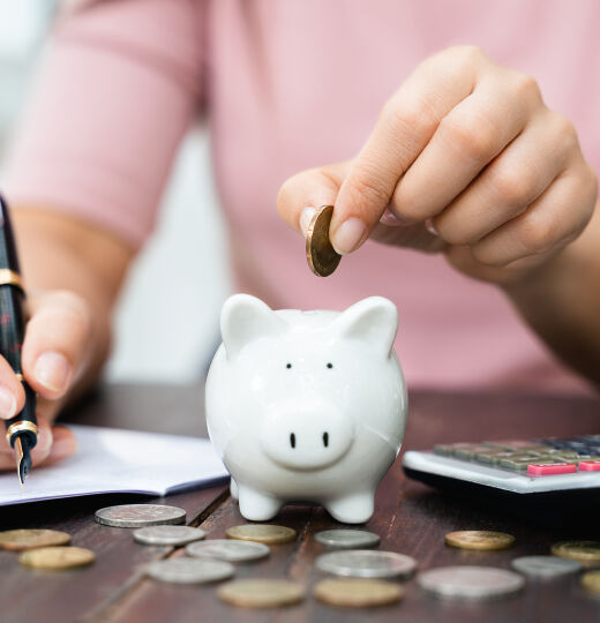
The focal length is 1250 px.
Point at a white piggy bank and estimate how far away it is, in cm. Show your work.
Position in the image: (307, 405)
Endpoints: (307, 313), (309, 502)
Size in pixels = sqrt((309 - 307)**2 + (502 - 313)**2) = 189 px
Physical size ~ 6.2 cm
Distance = focal length * physical size / size in pixels = 1250 * 6.2 / 189 = 41.0 cm
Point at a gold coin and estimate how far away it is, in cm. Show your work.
Position in the image: (358, 592)
Endpoints: (313, 591), (402, 593)
Size in pixels = sqrt((402 - 313)**2 + (593 - 591)**2) = 89 px
Physical size ~ 2.4 cm
Distance = focal length * physical size / size in pixels = 1250 * 2.4 / 89 = 33.7 cm
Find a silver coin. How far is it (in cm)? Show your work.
Position in the image: (470, 583)
Endpoints: (418, 582), (524, 584)
Size in pixels = sqrt((524 - 418)**2 + (584 - 582)**2) = 106 px
Physical size ~ 2.9 cm
Distance = focal length * physical size / size in pixels = 1250 * 2.9 / 106 = 34.2 cm
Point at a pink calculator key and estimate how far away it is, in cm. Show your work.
Position in the image: (552, 468)
Endpoints: (527, 470), (576, 467)
Size in pixels = sqrt((576 - 527)**2 + (470 - 467)**2) = 49 px
Physical size ~ 1.6 cm
Distance = focal length * physical size / size in pixels = 1250 * 1.6 / 49 = 40.8 cm
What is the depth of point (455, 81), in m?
0.46
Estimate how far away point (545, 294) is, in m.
0.60
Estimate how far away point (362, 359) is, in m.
0.42
